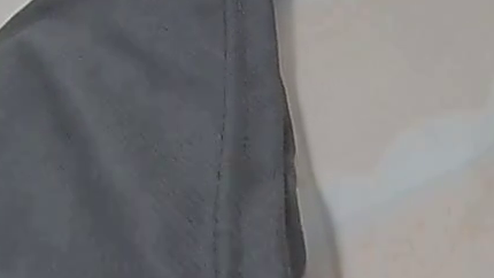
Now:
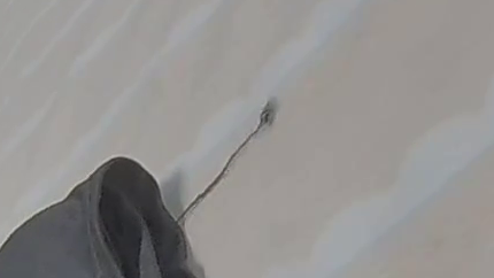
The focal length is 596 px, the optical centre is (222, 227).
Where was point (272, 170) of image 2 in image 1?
hidden
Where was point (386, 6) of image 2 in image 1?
hidden
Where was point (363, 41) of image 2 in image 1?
hidden
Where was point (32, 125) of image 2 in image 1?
out of view
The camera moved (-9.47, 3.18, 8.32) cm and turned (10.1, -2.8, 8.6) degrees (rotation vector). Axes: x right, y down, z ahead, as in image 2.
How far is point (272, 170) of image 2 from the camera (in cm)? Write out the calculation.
Same point in image 1: hidden, so can't triangulate
Estimated depth ≈ 17.9 cm
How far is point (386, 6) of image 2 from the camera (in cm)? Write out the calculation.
Same point in image 1: hidden, so can't triangulate
Estimated depth ≈ 16.9 cm
